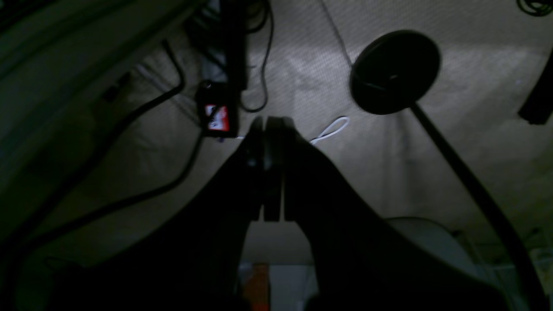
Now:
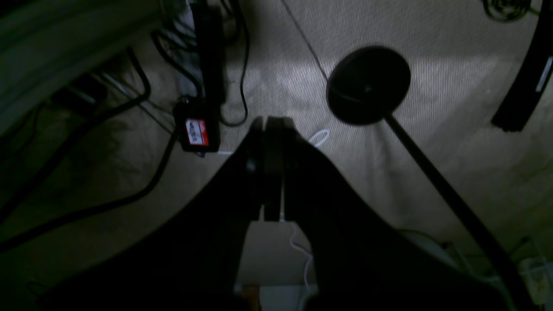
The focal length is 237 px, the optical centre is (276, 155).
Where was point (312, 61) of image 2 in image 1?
[337, 46]
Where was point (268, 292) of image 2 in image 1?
[277, 270]
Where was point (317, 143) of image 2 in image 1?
[335, 131]
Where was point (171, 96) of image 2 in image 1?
[192, 80]
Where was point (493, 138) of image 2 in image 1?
[519, 129]
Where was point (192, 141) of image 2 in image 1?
[212, 127]
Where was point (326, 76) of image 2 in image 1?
[351, 62]
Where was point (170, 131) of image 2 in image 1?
[190, 116]
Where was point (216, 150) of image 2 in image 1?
[235, 135]
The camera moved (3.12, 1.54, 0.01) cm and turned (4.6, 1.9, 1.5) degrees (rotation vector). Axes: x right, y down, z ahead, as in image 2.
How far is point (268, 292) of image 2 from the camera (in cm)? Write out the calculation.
Same point in image 1: (277, 270)
Lens distortion: small
With the camera's turn undone = (277, 270) rotated by (-4.6, -1.9, -1.5) degrees = (272, 295)
Parallax in x = 272 − 268 = 4 px, too small to triangulate
Estimated depth ≈ 137.6 cm
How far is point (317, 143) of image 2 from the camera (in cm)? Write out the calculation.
Same point in image 1: (335, 131)
Lens distortion: small
With the camera's turn undone = (335, 131) rotated by (-4.6, -1.9, -1.5) degrees = (326, 149)
Parallax in x = 326 − 317 = 9 px, too small to triangulate
Estimated depth ≈ 74.3 cm
